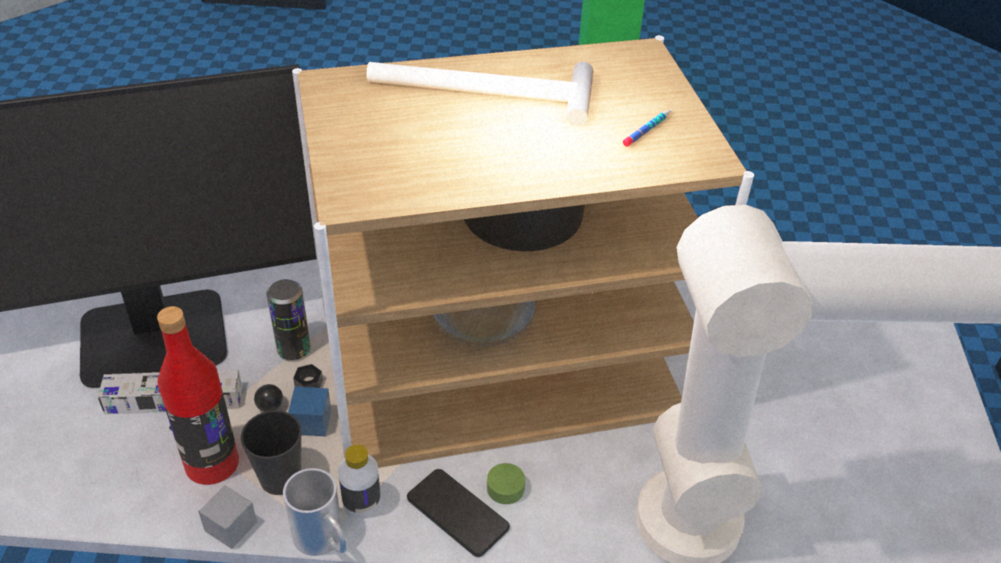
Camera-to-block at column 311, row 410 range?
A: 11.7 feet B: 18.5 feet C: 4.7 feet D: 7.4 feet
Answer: C
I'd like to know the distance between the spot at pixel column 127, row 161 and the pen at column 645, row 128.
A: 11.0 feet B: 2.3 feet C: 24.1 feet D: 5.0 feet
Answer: B
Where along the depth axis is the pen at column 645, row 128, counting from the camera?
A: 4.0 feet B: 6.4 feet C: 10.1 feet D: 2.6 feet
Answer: A
